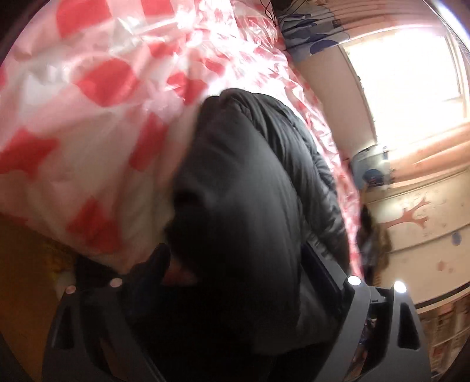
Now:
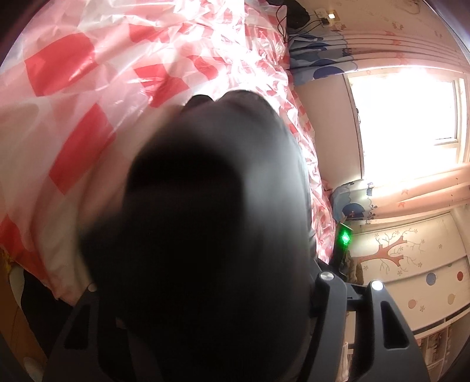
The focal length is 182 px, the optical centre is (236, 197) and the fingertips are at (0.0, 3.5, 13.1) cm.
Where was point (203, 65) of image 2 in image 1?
[212, 64]
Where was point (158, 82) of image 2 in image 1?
[184, 86]
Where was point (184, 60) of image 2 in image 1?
[196, 64]
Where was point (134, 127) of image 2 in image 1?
[180, 122]
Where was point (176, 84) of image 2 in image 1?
[197, 84]
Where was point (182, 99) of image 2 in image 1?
[205, 95]
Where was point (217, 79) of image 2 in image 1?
[226, 74]
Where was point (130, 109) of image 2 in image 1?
[174, 109]
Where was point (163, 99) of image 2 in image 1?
[193, 98]
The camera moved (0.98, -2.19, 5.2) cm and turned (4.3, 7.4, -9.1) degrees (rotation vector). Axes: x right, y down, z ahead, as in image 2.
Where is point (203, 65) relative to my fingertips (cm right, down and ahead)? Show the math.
Same point in image 1: (212, 64)
Lens distortion: too large to triangulate
Estimated depth ≈ 21.9 cm
Right of the camera ≈ -5.0 cm
Down from the camera ≈ -20.2 cm
From the fingertips = (right, down, depth) − fingertips = (-5.0, -20.2, 21.9) − (0.0, 3.5, 13.1) = (-5.0, -23.7, 8.8) cm
Between the fingers? no
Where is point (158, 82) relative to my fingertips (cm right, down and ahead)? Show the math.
Same point in image 1: (184, 86)
Lens distortion: too large to triangulate
Estimated depth ≈ 14.1 cm
Right of the camera ≈ -7.6 cm
Down from the camera ≈ -11.3 cm
From the fingertips = (right, down, depth) − fingertips = (-7.6, -11.3, 14.1) − (0.0, 3.5, 13.1) = (-7.6, -14.8, 1.0) cm
Between the fingers? no
